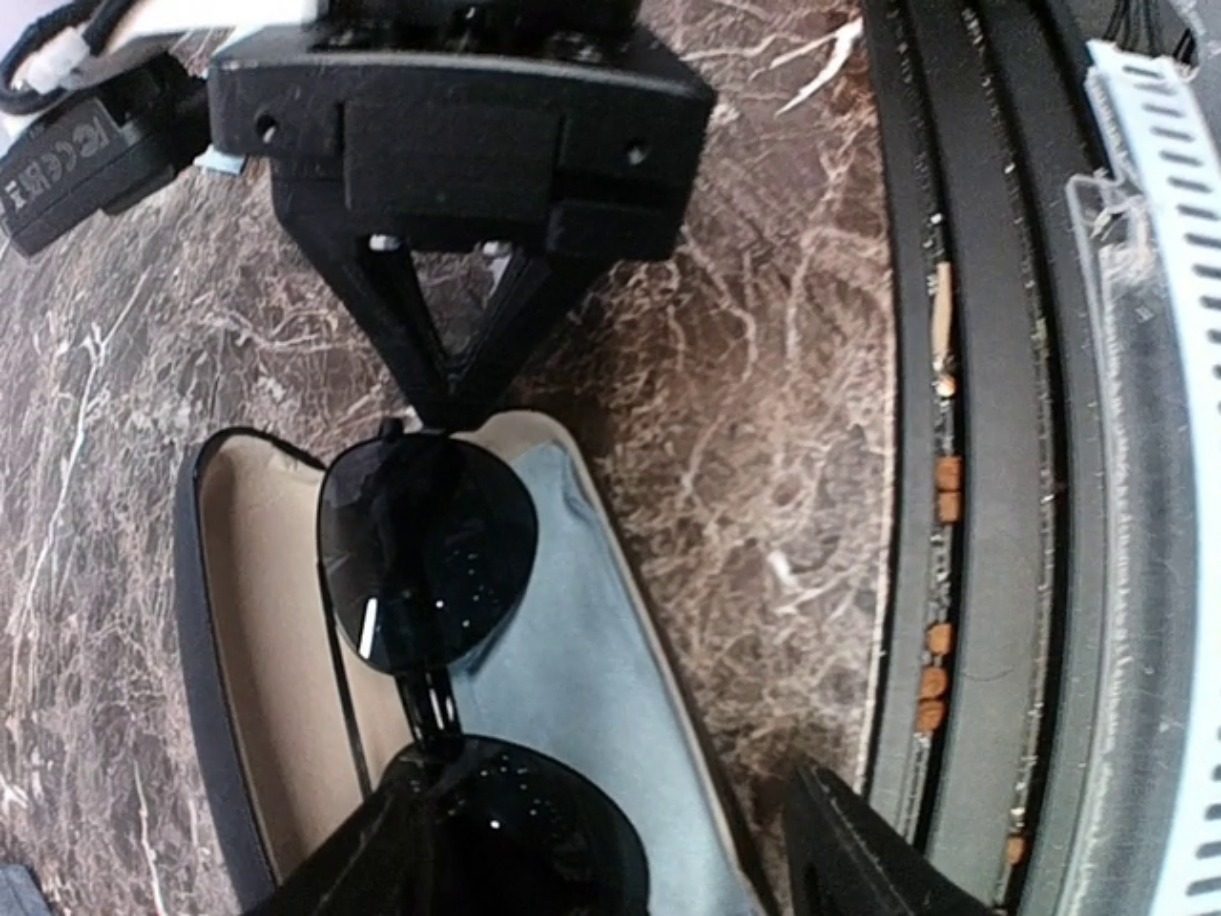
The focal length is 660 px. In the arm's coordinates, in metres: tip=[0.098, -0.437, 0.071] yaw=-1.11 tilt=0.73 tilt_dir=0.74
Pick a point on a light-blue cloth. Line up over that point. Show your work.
Light-blue cloth: at (569, 686)
Where the gripper would land: (657, 761)
Error right in the image ≈ -0.021 m
Error up in the image ≈ 0.016 m
Image right, in the arm's axes = (cos(yaw), sin(yaw)) = (cos(-1.11), sin(-1.11)) = (0.445, -0.896)
Image up, in the arm's axes = (-sin(yaw), cos(yaw)) = (0.896, 0.445)
Move = error right × image right + error up × image up = -0.021 × (0.445, -0.896) + 0.016 × (0.896, 0.445) = (0.005, 0.026) m
New position = tip + move = (0.098, -0.437) + (0.005, 0.026) = (0.103, -0.411) m
Length of the move = √(0.005² + 0.026²) = 0.026 m
Lined up before the move (within 0.02 m)? 0.026 ≥ 0.02, so no
